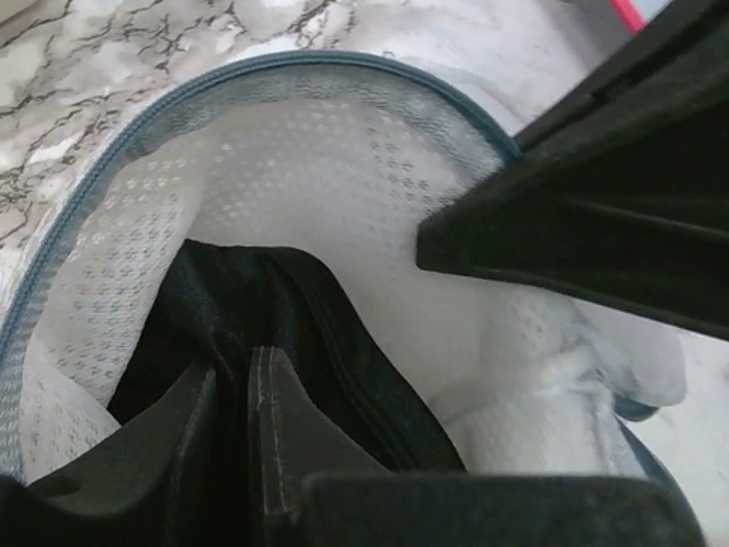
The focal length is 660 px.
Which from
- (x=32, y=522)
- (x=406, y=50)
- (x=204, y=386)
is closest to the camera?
(x=32, y=522)

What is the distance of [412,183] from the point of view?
16.0 centimetres

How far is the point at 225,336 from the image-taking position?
146 millimetres

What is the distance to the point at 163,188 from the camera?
0.440 feet

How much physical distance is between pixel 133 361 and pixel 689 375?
0.272m

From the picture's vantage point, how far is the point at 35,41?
22.7cm

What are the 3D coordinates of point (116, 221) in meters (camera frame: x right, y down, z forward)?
(-0.051, -0.011, 0.128)

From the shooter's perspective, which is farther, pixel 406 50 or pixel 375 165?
pixel 406 50

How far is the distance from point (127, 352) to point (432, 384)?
0.083 meters

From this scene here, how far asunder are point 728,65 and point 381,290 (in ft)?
0.297

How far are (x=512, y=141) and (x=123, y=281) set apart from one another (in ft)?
0.297

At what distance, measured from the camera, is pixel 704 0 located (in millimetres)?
133

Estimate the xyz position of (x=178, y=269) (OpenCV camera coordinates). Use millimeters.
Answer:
(-44, -1, 149)

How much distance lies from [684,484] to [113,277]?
0.276 metres

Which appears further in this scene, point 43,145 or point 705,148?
point 43,145

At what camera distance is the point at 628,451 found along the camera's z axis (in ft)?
0.563

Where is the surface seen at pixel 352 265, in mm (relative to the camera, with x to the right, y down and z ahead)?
(-4, -2, 174)

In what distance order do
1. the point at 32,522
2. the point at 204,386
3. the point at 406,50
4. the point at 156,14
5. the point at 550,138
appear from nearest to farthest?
1. the point at 32,522
2. the point at 204,386
3. the point at 550,138
4. the point at 156,14
5. the point at 406,50

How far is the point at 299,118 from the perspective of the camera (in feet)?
0.482

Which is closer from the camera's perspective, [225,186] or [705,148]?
[705,148]

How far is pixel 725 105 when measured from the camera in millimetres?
123

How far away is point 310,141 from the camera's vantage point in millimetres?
152
